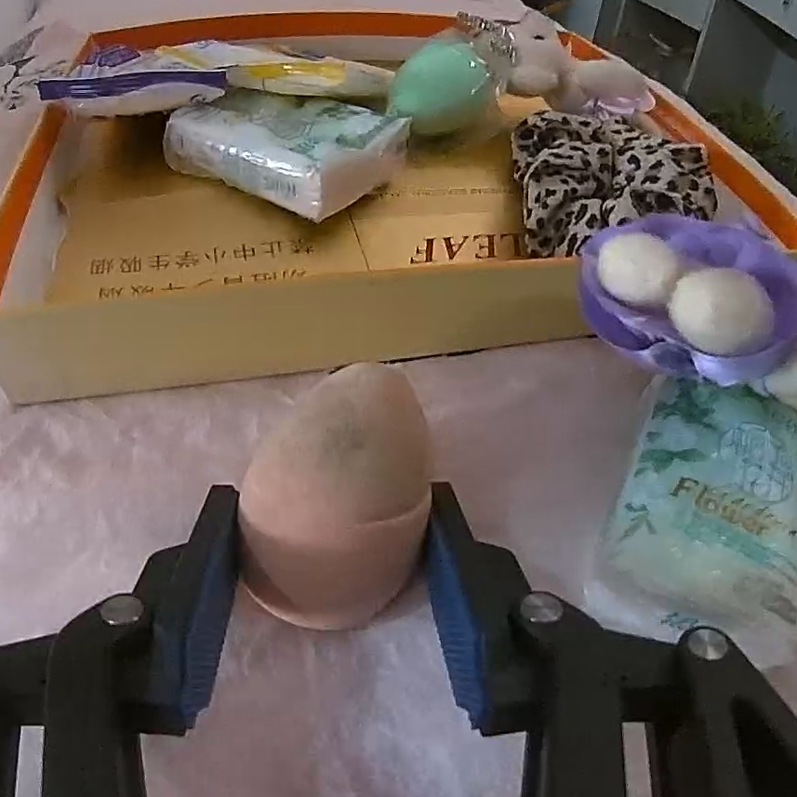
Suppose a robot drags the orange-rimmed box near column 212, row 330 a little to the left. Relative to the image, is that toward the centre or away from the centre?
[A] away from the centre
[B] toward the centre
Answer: A
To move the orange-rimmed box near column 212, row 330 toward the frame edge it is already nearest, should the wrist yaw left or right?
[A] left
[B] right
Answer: B
